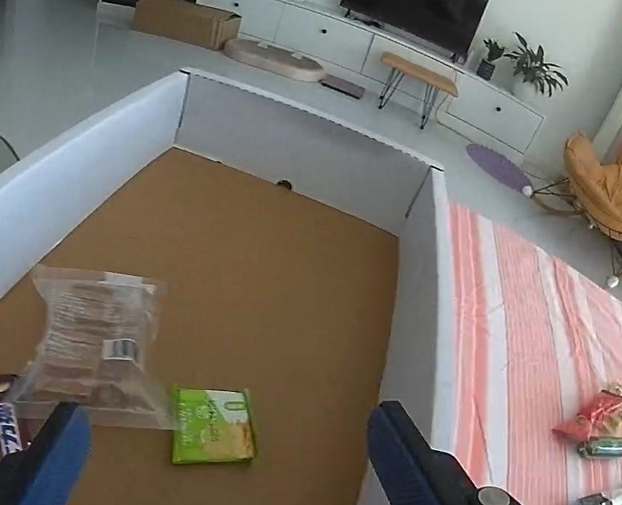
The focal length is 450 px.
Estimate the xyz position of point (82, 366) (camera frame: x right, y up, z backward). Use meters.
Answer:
(-0.124, -0.063, -0.218)

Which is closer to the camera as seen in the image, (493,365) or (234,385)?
(234,385)

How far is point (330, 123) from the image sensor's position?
0.459 metres

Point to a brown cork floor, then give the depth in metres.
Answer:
(257,299), 0.344 metres

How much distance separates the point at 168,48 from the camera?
2385 mm

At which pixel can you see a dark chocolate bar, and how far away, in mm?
(5, 412), 186 mm

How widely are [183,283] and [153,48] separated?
8.148 ft

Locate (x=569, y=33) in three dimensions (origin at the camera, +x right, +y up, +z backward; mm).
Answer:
(1722, 1401, -2296)

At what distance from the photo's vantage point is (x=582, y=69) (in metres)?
2.377

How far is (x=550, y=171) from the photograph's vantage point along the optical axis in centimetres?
267.1

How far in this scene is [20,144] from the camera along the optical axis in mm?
1283

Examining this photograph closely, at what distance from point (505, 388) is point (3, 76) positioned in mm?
2246

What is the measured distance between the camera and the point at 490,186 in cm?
222.4

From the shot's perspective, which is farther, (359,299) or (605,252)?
(605,252)

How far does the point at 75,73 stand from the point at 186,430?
7.001 feet

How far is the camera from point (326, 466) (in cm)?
25.5

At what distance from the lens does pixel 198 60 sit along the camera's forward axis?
2.335 metres

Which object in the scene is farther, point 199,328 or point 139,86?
point 139,86

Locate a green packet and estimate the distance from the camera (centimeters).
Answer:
(213, 423), 24.5 centimeters

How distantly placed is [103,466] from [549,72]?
308.7 cm
